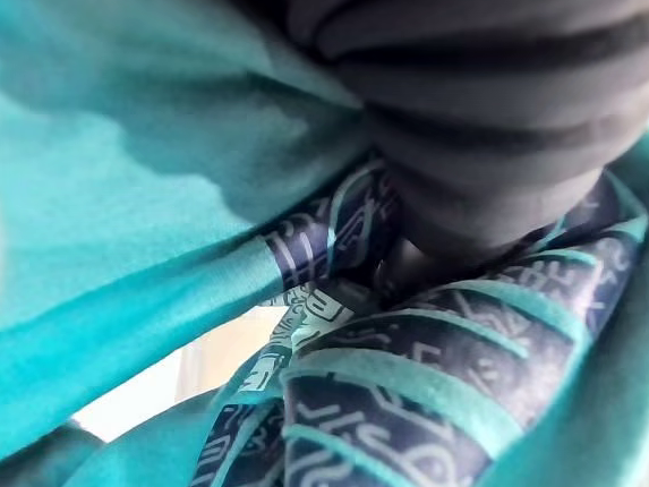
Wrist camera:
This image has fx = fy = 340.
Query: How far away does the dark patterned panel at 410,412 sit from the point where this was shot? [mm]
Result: 53mm
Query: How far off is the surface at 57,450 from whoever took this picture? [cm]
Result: 9.0cm
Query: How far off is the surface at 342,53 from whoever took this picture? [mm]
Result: 54mm
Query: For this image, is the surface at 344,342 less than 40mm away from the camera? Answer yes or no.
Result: no
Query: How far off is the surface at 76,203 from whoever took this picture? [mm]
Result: 68mm
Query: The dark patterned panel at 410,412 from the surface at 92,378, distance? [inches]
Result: 2.6in
